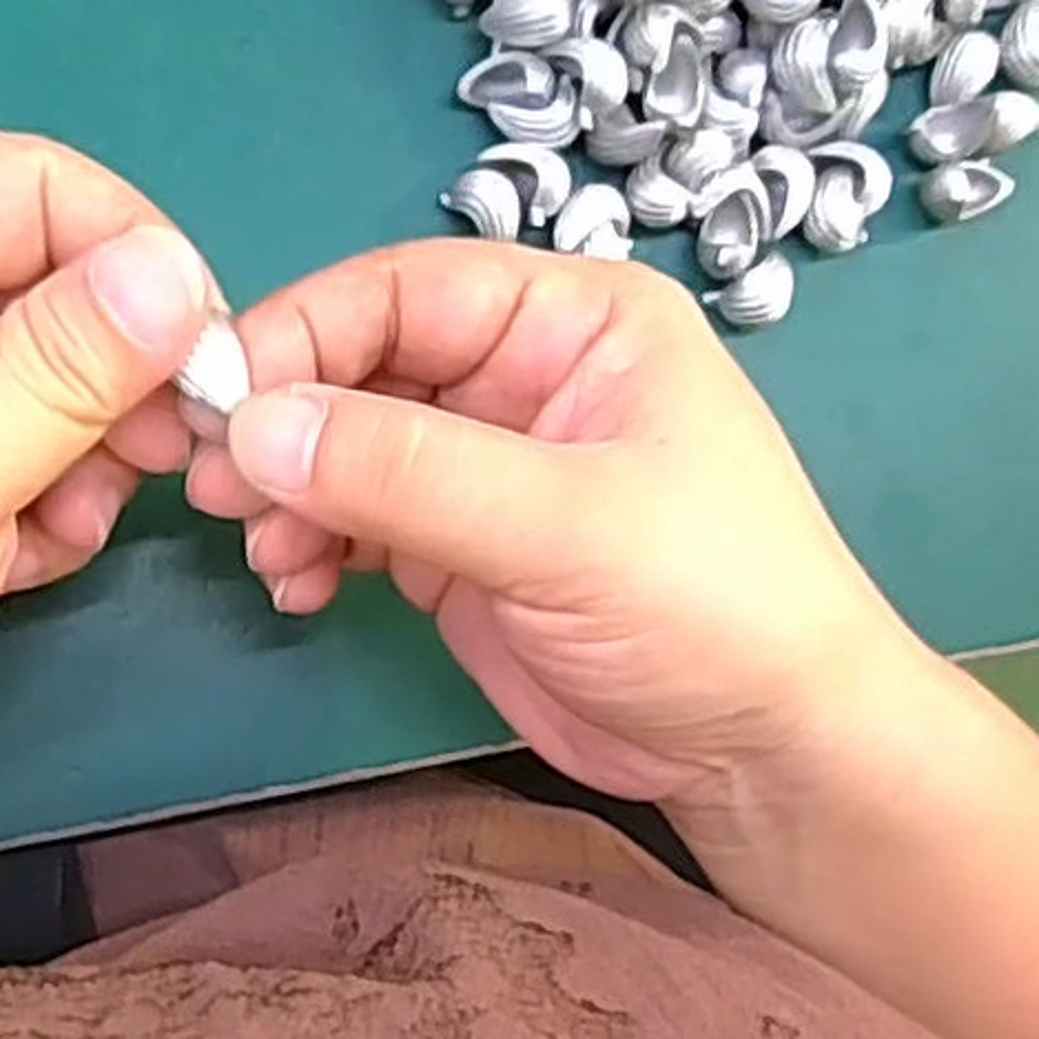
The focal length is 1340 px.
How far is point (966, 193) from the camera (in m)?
0.29
